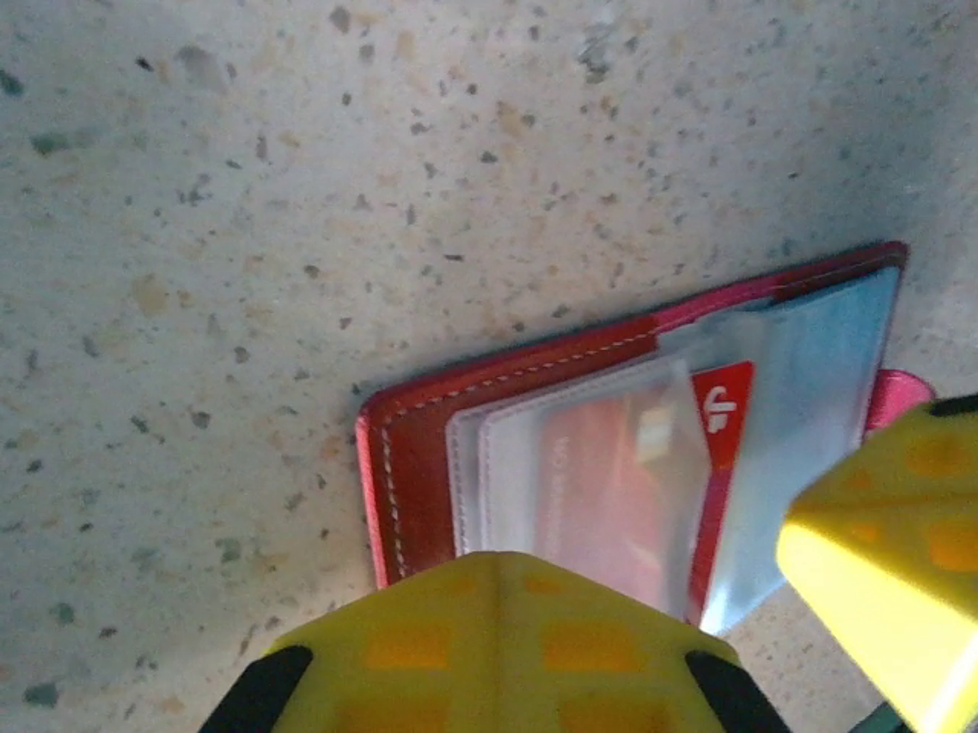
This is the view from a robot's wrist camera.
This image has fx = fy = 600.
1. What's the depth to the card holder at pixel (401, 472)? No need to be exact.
9 cm.
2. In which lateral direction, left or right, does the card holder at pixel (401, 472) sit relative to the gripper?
For the card holder at pixel (401, 472), it's left.
